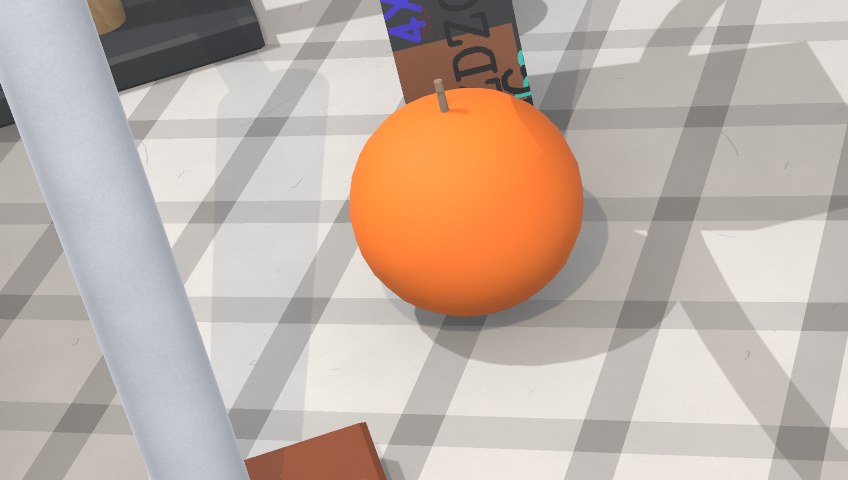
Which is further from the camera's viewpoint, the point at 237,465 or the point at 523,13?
the point at 523,13

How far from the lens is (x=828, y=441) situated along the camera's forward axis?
0.526 m

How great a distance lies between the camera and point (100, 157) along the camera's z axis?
16.99 inches

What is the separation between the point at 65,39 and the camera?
41.6 centimetres

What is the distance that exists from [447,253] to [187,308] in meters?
0.121

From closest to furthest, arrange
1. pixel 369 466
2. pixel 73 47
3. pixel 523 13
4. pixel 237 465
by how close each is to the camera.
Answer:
pixel 73 47, pixel 237 465, pixel 369 466, pixel 523 13

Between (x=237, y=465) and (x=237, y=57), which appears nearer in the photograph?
(x=237, y=465)

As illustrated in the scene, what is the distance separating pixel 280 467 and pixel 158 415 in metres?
0.078

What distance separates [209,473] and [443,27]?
0.609 feet

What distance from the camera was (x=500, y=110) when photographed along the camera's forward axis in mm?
579

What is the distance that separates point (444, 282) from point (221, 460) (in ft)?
0.373

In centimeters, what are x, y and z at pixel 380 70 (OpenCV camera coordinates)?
(-1.6, -6.4, 74.7)

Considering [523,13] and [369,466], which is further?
[523,13]

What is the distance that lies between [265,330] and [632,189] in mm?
128

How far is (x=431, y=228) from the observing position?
566 mm

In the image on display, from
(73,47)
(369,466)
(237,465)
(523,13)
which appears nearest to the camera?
(73,47)

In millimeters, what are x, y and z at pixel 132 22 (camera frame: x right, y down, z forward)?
(-117, -87, 791)

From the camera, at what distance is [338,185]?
68.5 centimetres

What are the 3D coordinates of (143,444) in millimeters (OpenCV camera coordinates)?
(-68, 49, 479)

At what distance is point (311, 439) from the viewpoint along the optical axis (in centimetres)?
54.8

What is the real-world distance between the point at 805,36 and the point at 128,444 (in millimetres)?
284

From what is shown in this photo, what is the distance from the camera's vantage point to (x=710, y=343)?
1.871 ft

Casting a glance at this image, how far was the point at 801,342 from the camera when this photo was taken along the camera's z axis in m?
0.562
